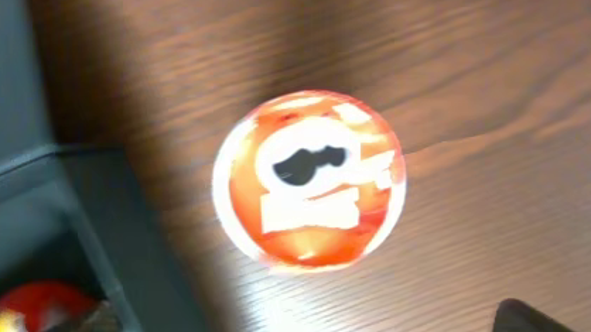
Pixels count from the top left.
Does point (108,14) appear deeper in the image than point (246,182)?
Yes.

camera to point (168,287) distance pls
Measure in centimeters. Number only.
25.3

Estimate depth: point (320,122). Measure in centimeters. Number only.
17.5

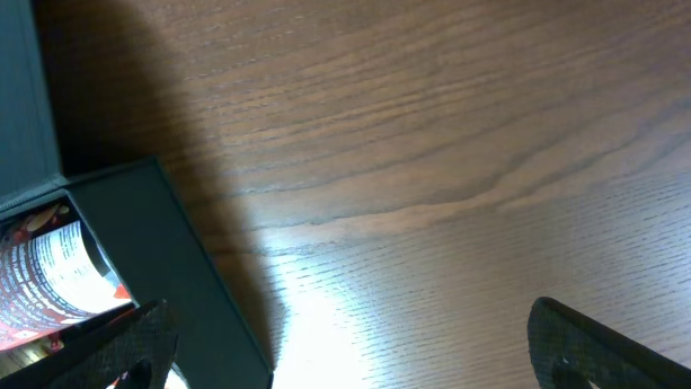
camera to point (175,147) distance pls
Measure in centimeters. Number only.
23.3

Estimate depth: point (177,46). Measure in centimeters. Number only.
21.9

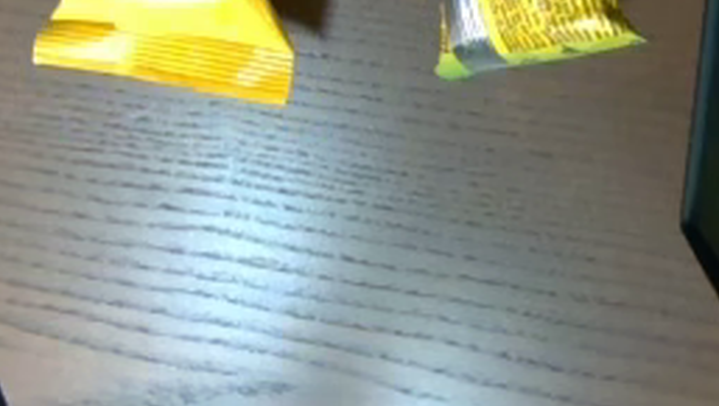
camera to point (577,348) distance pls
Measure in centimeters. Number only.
27.7

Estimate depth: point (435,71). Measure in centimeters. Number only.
24.5

